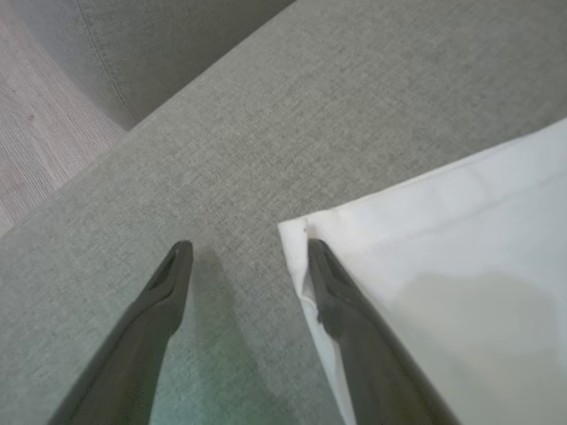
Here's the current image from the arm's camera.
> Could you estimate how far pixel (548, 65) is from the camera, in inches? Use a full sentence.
Looking through the camera, pixel (548, 65) is about 4.9 inches away.
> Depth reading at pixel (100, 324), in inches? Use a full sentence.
Pixel (100, 324) is at a depth of 4.0 inches.
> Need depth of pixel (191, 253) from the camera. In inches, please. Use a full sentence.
From the viewpoint of this photo, pixel (191, 253) is 3.8 inches away.
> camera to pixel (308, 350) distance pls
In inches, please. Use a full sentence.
From where the picture was taken, pixel (308, 350) is about 3.9 inches away.
